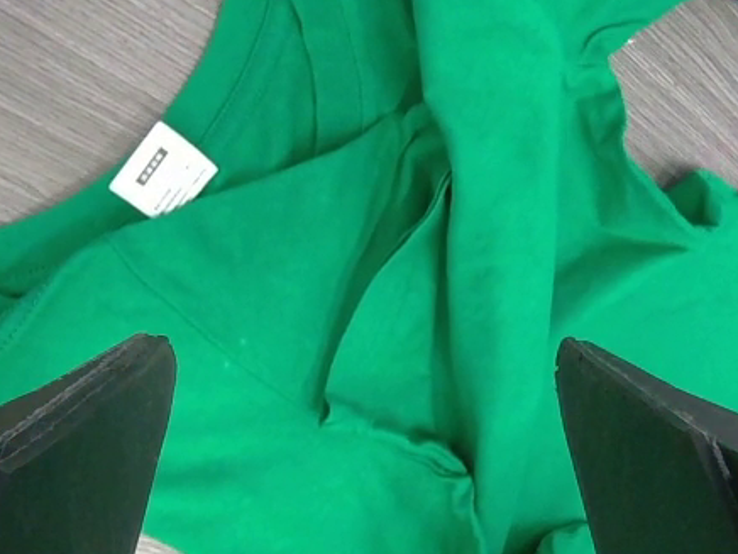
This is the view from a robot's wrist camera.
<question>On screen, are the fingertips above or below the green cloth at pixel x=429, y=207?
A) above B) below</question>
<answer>B</answer>
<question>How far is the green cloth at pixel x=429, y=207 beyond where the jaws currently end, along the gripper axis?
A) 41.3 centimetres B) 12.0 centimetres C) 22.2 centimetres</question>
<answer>B</answer>
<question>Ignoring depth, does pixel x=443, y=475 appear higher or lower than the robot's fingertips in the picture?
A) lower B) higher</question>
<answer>A</answer>
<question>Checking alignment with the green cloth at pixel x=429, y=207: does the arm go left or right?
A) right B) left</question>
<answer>A</answer>
